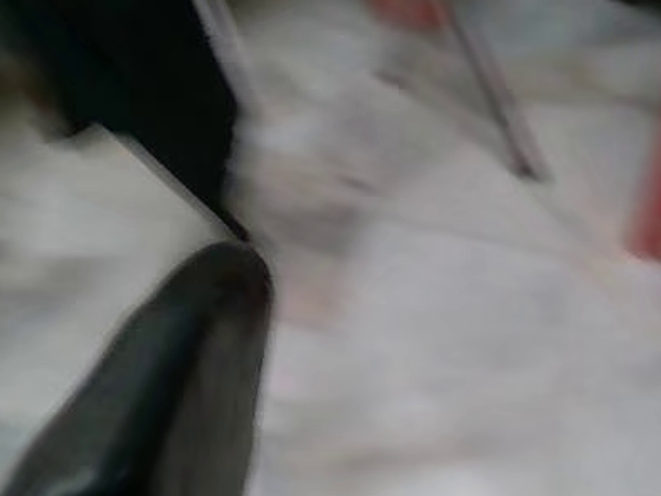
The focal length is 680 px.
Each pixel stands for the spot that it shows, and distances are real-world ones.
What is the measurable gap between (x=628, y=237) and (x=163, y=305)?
937 mm

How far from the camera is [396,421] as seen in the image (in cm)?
83.7

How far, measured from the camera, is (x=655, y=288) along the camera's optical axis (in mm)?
849

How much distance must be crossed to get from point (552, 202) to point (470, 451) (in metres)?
0.404

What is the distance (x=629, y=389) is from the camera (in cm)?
78.0

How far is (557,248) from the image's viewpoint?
36.68 inches

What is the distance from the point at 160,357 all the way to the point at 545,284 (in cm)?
88.4

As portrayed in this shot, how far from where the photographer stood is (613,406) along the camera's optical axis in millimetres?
775

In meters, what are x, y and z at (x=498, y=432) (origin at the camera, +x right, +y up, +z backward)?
(0.203, -0.222, -0.794)

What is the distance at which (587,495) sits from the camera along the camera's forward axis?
729 mm

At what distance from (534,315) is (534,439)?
0.558 feet

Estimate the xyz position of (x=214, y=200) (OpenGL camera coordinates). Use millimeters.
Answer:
(-145, 60, -888)

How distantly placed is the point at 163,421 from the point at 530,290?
884mm

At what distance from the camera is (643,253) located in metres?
0.882

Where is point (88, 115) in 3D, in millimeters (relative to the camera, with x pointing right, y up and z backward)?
(-225, 125, -667)

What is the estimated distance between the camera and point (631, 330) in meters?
0.822

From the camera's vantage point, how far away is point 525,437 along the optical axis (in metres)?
0.782
